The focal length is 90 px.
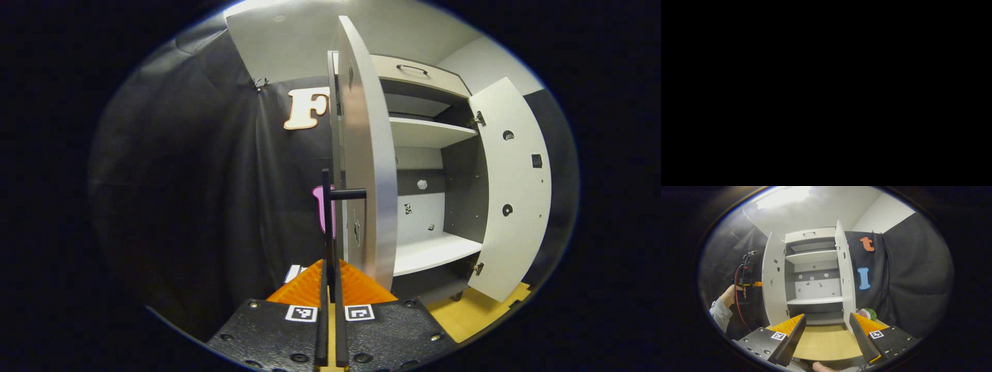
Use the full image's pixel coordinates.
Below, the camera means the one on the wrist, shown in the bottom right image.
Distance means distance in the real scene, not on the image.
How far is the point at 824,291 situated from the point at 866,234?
3.933 ft

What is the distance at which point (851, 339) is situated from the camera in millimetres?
504

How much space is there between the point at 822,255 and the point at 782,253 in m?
0.375

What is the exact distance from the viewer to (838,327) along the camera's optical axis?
28.92 inches

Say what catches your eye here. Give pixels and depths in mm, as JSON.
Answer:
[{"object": "floor board", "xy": [826, 343], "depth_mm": 469}, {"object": "grey inner back panel", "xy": [816, 275], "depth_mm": 929}]

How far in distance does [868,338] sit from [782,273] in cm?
72.6

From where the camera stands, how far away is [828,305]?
3.144 feet

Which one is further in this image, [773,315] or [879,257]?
[879,257]

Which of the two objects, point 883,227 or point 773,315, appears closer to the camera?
point 773,315

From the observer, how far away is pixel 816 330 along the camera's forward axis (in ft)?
2.201

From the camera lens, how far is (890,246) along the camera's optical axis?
85.3 cm

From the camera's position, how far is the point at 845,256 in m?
0.448

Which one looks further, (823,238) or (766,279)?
(823,238)

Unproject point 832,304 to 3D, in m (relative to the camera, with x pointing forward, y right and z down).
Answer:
(0.962, 0.061, 0.317)

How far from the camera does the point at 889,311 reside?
898mm

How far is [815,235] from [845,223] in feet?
6.030

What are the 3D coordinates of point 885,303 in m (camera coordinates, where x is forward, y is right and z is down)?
(0.979, 0.882, 0.383)

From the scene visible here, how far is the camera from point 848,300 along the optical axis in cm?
47.7
